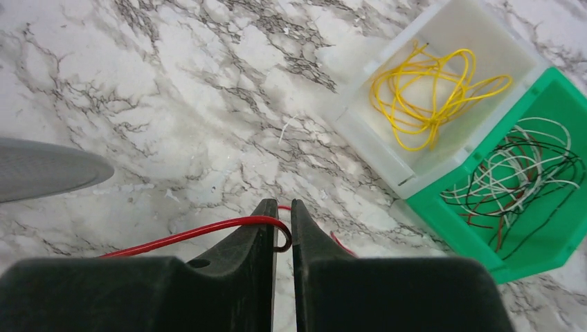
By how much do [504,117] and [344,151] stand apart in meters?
0.151

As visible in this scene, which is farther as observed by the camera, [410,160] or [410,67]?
[410,67]

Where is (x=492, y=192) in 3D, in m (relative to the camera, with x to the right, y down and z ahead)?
(0.201, 0.025, 0.303)

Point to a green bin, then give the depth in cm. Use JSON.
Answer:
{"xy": [450, 223], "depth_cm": 28.6}

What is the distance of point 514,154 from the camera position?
0.326 meters

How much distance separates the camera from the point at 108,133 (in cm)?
31.1

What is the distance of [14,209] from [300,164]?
0.943ft

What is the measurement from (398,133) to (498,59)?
0.119m

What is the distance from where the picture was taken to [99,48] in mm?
323

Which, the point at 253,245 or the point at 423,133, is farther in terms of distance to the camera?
the point at 423,133

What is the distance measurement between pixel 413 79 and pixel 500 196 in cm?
15.5

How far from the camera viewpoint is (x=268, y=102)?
331mm

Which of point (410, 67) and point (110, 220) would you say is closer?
point (110, 220)

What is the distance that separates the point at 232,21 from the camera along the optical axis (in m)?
0.341

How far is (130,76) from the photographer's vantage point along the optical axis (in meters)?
0.322

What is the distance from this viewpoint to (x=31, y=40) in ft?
1.041

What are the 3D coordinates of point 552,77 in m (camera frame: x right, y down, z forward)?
(0.241, -0.084, 0.278)

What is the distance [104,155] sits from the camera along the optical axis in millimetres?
308
